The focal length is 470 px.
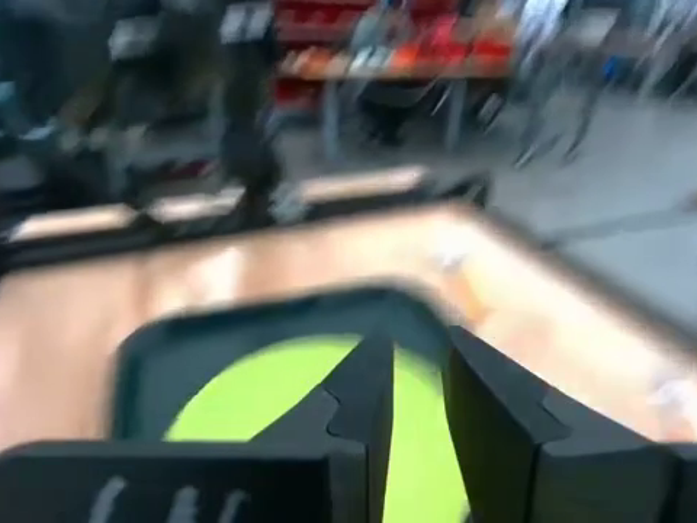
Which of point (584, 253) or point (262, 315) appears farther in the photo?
point (584, 253)

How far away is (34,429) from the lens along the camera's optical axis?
0.42 metres

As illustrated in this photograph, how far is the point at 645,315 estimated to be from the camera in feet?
1.83

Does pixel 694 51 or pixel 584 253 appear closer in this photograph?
pixel 584 253

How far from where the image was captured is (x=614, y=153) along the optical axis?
3.65 m

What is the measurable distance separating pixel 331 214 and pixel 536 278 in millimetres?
358

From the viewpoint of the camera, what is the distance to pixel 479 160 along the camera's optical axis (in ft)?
11.84

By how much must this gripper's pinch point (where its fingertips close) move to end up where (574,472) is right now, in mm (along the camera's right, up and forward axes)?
(8, -3, -60)

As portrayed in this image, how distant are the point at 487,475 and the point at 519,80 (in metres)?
3.89

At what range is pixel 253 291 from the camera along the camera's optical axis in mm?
625

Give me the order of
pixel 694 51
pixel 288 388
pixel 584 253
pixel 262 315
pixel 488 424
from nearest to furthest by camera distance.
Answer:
1. pixel 488 424
2. pixel 288 388
3. pixel 262 315
4. pixel 584 253
5. pixel 694 51

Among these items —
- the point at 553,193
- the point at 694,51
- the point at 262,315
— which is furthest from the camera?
the point at 694,51

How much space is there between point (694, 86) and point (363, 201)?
452.4 centimetres

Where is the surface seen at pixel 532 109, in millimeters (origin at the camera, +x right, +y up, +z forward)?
(1454, 1199, 3628)

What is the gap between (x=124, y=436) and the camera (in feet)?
1.34

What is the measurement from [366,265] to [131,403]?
362 millimetres

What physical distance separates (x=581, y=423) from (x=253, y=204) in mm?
720

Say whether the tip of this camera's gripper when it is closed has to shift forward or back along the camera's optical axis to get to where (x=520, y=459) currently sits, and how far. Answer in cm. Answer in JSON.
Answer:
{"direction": "back", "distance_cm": 4.8}

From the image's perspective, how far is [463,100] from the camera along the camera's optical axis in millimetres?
3607

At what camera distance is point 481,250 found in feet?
2.39

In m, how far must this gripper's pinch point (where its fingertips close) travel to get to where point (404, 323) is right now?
0.46

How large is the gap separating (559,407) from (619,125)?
4870 millimetres

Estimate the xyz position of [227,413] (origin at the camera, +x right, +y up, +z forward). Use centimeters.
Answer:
(-10.3, -13.0, 40.5)

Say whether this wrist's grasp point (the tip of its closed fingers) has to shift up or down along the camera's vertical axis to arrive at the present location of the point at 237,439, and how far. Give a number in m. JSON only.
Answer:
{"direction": "down", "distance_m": 0.127}

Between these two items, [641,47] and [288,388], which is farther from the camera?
[641,47]

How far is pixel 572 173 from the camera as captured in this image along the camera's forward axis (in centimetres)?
342.3

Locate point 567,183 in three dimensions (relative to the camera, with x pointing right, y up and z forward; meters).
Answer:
(1.557, 0.553, 3.254)
